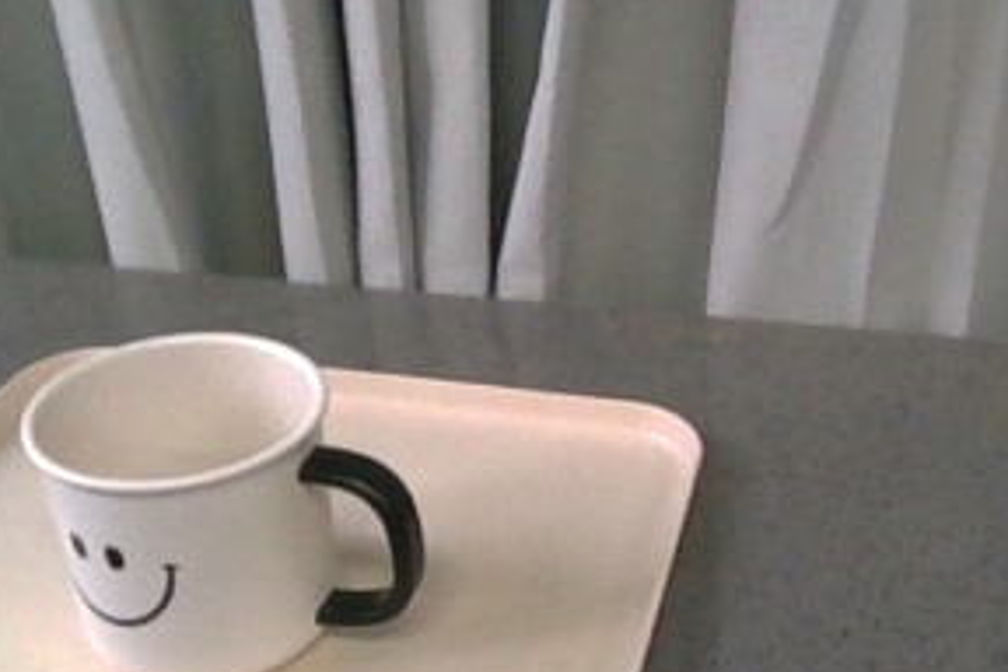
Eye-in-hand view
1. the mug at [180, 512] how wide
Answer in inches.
about 3.6 in
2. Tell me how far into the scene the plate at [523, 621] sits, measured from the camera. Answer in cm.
about 48.2 cm
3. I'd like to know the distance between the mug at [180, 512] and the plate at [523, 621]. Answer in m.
about 0.131 m
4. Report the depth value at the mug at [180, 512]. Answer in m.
about 0.402 m
